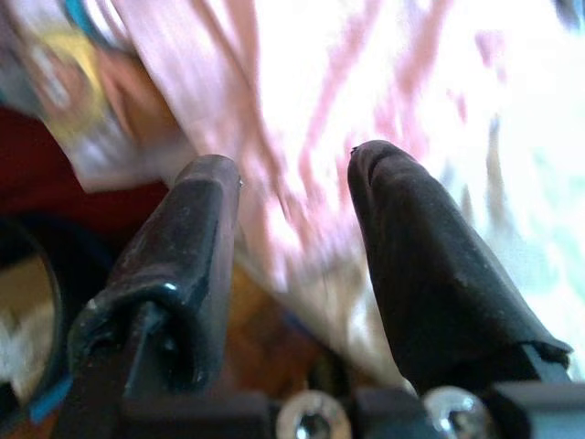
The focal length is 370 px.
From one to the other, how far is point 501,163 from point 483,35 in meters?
0.090

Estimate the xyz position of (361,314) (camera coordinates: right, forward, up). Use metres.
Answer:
(0.055, 0.283, -0.077)

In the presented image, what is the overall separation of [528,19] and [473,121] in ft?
0.276

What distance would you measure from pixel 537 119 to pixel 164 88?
26.6cm

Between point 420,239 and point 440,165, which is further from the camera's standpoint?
point 440,165

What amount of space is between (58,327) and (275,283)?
307mm

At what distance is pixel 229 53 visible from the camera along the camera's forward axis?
0.774ft

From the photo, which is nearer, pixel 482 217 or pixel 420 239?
pixel 420 239

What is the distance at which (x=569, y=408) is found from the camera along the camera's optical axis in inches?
1.91

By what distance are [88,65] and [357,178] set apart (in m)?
0.226

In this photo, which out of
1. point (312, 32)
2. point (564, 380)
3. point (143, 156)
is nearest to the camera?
point (564, 380)

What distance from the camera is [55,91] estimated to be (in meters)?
0.243

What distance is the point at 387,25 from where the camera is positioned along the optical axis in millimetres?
248

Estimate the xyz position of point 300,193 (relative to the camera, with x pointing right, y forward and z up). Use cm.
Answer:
(0.7, 25.7, 1.5)

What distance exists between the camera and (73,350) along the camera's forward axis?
6.3 centimetres

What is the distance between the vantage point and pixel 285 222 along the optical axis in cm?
26.1

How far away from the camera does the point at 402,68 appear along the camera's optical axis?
0.822 feet

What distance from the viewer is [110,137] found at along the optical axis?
0.263 m

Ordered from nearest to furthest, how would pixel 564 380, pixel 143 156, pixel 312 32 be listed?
pixel 564 380 → pixel 312 32 → pixel 143 156

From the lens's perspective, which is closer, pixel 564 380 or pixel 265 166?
pixel 564 380

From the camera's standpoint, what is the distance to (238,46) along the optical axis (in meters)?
0.234

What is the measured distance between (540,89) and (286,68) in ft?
0.620

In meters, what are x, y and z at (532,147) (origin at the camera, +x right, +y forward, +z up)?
(0.175, 0.262, 0.048)
